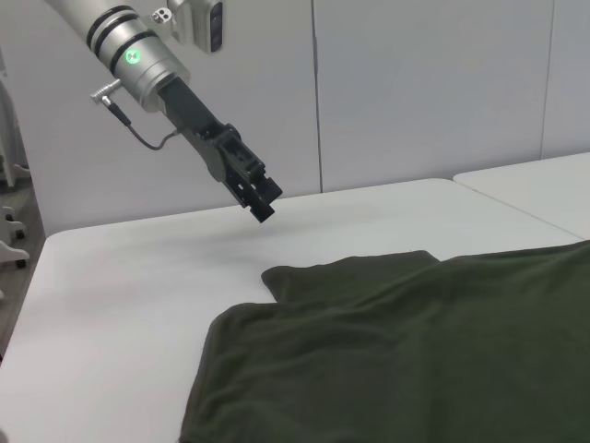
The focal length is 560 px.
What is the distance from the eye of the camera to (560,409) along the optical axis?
362 mm

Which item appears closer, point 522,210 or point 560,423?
point 560,423

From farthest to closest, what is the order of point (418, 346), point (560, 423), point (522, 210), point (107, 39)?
point (522, 210)
point (107, 39)
point (418, 346)
point (560, 423)

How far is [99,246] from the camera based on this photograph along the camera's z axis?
0.706m

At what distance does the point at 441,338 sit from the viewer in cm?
44.3

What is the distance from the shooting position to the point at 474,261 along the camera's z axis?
0.562 metres

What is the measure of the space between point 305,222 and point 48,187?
35.0 cm

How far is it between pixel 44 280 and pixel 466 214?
514mm

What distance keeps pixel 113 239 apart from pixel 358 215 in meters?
0.323

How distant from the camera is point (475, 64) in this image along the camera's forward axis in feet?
2.849

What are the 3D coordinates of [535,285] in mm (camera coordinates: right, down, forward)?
(215, 58, 517)

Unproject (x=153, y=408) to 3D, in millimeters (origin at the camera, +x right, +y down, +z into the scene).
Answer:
(-105, 132, 399)

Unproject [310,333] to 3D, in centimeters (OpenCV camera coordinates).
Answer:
(0.7, 9.1, 45.6)

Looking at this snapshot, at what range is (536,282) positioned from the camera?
521 mm

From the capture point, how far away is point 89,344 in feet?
1.591

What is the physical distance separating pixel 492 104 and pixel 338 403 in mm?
675

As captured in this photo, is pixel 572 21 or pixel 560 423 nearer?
pixel 560 423

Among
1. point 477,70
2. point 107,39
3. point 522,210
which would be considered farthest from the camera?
point 477,70

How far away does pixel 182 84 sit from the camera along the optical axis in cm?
52.0

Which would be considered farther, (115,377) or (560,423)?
(115,377)

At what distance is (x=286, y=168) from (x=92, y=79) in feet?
0.952

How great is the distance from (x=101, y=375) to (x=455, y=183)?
24.16 inches

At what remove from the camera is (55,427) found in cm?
38.6
